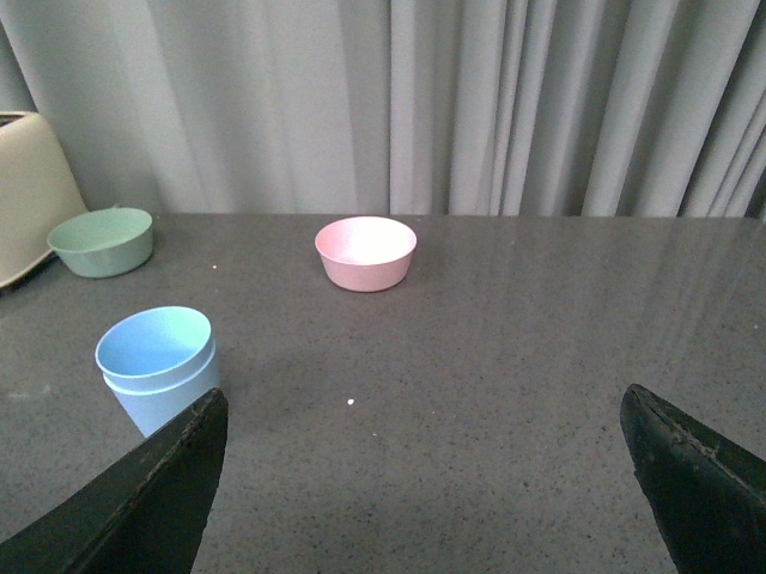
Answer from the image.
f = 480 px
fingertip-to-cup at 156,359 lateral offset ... 18.9 cm left.
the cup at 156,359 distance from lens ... 37.6 cm.
